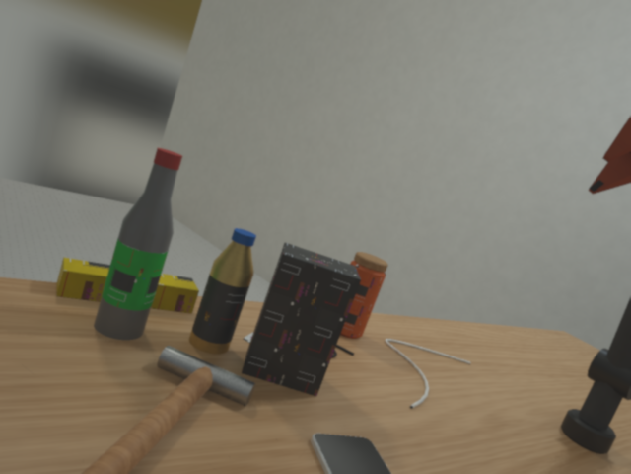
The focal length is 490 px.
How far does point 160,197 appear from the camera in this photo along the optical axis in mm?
567

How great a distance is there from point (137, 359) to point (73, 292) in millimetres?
159

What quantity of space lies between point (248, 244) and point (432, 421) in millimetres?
345

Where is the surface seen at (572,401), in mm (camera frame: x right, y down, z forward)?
(497, 318, 941)

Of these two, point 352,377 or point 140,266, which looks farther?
point 352,377

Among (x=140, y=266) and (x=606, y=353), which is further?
(x=606, y=353)

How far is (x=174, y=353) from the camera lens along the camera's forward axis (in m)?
0.548

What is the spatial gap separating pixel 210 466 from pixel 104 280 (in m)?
0.327

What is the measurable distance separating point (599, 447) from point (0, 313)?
2.769ft

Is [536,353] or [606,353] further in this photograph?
[536,353]

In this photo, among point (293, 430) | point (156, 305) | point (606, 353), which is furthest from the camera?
point (606, 353)

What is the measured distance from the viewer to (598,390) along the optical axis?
75.2 cm

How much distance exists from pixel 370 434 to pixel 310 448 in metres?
0.099

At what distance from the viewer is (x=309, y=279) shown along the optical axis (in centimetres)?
58.6

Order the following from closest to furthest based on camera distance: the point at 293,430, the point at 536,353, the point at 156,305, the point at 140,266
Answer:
the point at 293,430 → the point at 140,266 → the point at 156,305 → the point at 536,353

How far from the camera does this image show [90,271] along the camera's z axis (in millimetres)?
652

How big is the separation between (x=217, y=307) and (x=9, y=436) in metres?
0.269

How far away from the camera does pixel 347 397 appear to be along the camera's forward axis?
64.3cm

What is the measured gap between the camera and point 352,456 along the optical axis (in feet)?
1.657

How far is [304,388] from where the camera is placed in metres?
0.613

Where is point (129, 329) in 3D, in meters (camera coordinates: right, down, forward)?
(-0.225, 0.111, 0.588)

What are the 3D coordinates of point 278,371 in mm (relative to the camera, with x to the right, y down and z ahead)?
(-46, 168, 608)

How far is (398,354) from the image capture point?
0.862m
